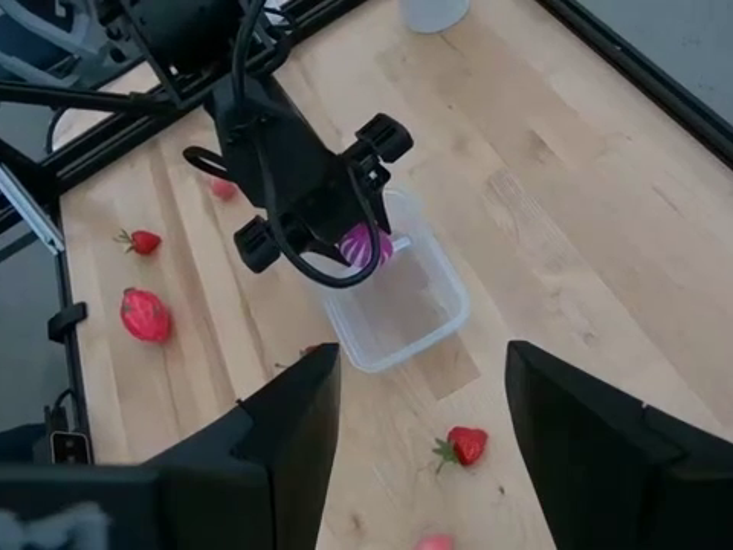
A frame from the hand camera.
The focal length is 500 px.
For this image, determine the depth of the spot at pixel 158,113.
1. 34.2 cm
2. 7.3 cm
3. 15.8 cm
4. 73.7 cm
4
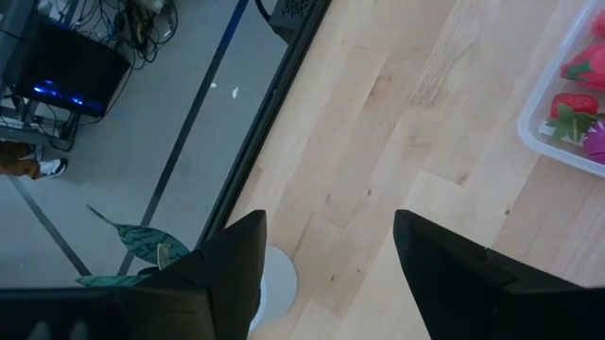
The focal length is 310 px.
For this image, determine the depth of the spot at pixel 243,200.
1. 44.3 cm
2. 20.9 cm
1
